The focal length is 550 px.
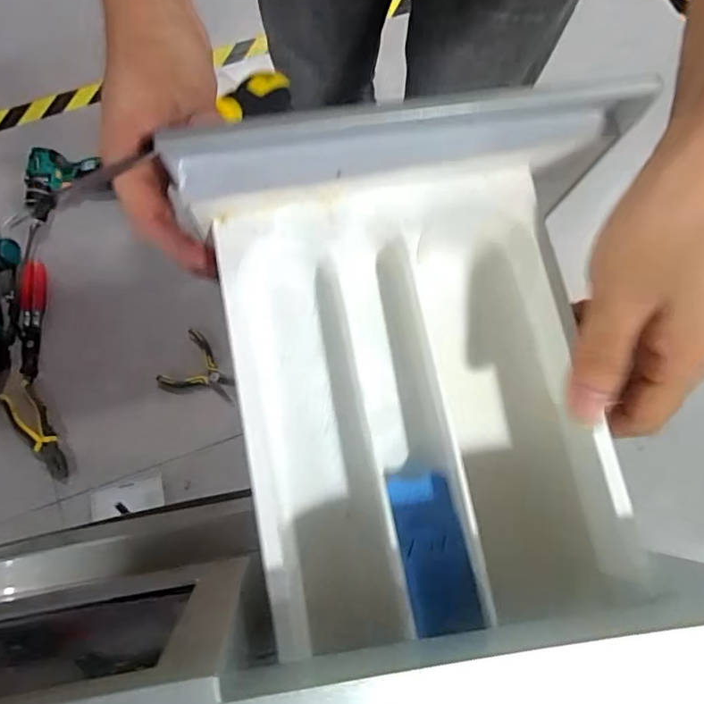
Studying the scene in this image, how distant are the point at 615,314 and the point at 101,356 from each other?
1.008 meters

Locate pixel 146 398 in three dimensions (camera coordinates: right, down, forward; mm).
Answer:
(-380, 85, 1021)

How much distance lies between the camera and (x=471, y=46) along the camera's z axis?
529 mm

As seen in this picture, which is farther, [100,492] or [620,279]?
[100,492]

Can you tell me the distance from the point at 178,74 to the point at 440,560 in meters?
0.247

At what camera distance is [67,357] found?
104.0cm

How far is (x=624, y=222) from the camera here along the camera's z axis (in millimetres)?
228

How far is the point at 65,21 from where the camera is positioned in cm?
136.9

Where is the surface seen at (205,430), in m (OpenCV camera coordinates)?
(-0.262, 0.138, 0.990)

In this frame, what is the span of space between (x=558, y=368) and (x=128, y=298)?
0.980 meters

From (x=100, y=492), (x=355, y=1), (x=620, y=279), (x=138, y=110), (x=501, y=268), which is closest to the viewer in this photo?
(x=620, y=279)

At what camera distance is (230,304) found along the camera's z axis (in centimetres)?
24.7

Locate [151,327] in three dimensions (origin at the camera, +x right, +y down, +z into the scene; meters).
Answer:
(-0.389, -0.049, 1.060)

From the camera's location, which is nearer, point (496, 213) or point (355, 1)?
point (496, 213)

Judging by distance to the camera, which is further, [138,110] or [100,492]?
[100,492]

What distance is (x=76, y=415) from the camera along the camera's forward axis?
3.309 ft

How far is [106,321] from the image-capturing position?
106.7 cm

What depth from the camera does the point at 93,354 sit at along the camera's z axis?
1.050 m

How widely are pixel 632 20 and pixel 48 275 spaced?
1.373 metres

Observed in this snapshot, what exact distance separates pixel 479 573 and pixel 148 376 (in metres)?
0.912

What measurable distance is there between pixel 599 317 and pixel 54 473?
98.5 cm

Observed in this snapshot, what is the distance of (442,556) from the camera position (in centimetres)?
25.1

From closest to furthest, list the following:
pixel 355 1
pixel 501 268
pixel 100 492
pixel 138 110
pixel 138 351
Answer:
pixel 138 110 → pixel 501 268 → pixel 355 1 → pixel 100 492 → pixel 138 351
